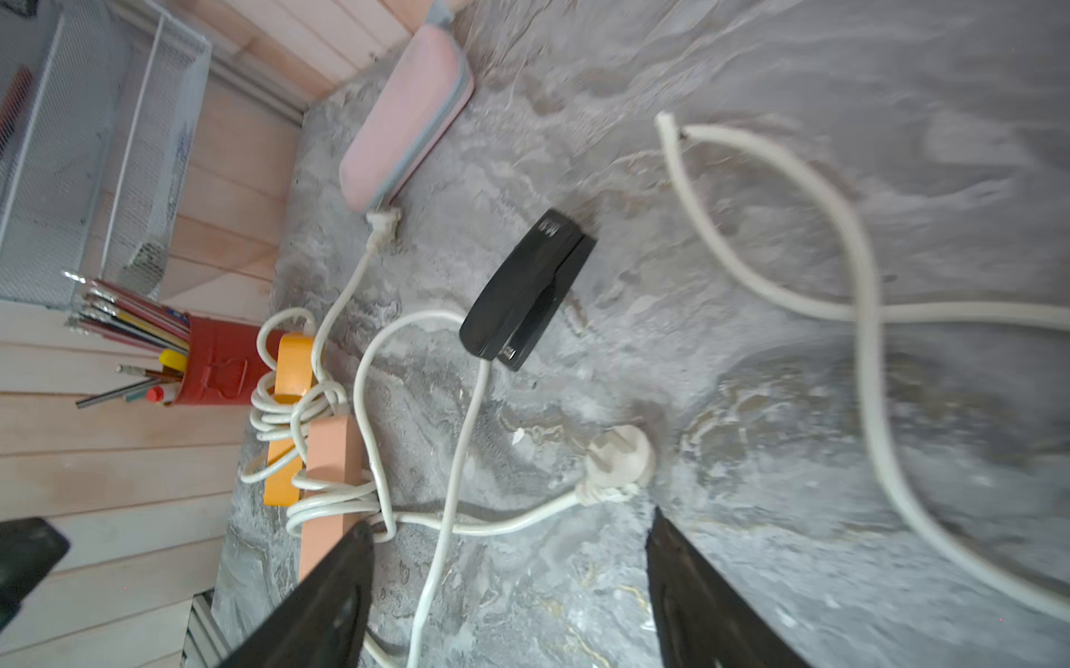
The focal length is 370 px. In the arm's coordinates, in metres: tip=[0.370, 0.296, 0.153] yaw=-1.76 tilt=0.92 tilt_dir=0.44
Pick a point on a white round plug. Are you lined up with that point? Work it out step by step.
White round plug: at (619, 456)
Going straight down, the gripper lands at: (669, 482)
Gap right in the picture ≈ -0.021 m
Gap up in the picture ≈ 0.012 m
Picture right, in the arm's axes = (cos(yaw), sin(yaw)) = (cos(-1.76), sin(-1.76)) = (-0.188, -0.982)
Picture up, in the arm's axes = (-sin(yaw), cos(yaw)) = (0.982, -0.188)
Move = gap right * picture right + gap up * picture up = -0.021 * (-0.188, -0.982) + 0.012 * (0.982, -0.188) = (0.016, 0.018) m
Goal = tip + move = (0.370, 0.296) + (0.016, 0.018) = (0.386, 0.314) m
Length of the move = sqrt(0.016^2 + 0.018^2) = 0.024 m
Lined up (within 0.02 m)? 0.024 >= 0.02, so no
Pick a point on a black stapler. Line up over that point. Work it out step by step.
Black stapler: at (530, 289)
Going straight down, the gripper lands at: (669, 482)
Gap right in the picture ≈ -0.061 m
Gap up in the picture ≈ 0.102 m
Picture right, in the arm's axes = (cos(yaw), sin(yaw)) = (cos(-1.76), sin(-1.76)) = (-0.188, -0.982)
Picture up, in the arm's axes = (-sin(yaw), cos(yaw)) = (0.982, -0.188)
Move = gap right * picture right + gap up * picture up = -0.061 * (-0.188, -0.982) + 0.102 * (0.982, -0.188) = (0.112, 0.041) m
Goal = tip + move = (0.370, 0.296) + (0.112, 0.041) = (0.482, 0.337) m
Length of the move = sqrt(0.112^2 + 0.041^2) = 0.119 m
Already lined up (within 0.02 m)? 0.119 >= 0.02, so no
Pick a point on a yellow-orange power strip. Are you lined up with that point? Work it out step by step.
Yellow-orange power strip: at (294, 353)
Going straight down, the gripper lands at: (669, 482)
Gap right in the picture ≈ -0.309 m
Gap up in the picture ≈ 0.086 m
Picture right, in the arm's axes = (cos(yaw), sin(yaw)) = (cos(-1.76), sin(-1.76)) = (-0.188, -0.982)
Picture up, in the arm's axes = (-sin(yaw), cos(yaw)) = (0.982, -0.188)
Move = gap right * picture right + gap up * picture up = -0.309 * (-0.188, -0.982) + 0.086 * (0.982, -0.188) = (0.143, 0.287) m
Goal = tip + move = (0.370, 0.296) + (0.143, 0.287) = (0.513, 0.583) m
Length of the move = sqrt(0.143^2 + 0.287^2) = 0.321 m
Lined up (within 0.02 m)? 0.321 >= 0.02, so no
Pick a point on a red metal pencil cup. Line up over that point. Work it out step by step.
Red metal pencil cup: at (219, 363)
Going straight down, the gripper lands at: (669, 482)
Gap right in the picture ≈ -0.418 m
Gap up in the picture ≈ 0.084 m
Picture right, in the arm's axes = (cos(yaw), sin(yaw)) = (cos(-1.76), sin(-1.76)) = (-0.188, -0.982)
Picture up, in the arm's axes = (-sin(yaw), cos(yaw)) = (0.982, -0.188)
Move = gap right * picture right + gap up * picture up = -0.418 * (-0.188, -0.982) + 0.084 * (0.982, -0.188) = (0.161, 0.395) m
Goal = tip + move = (0.370, 0.296) + (0.161, 0.395) = (0.531, 0.691) m
Length of the move = sqrt(0.161^2 + 0.395^2) = 0.427 m
Already lined up (within 0.02 m)? 0.427 >= 0.02, so no
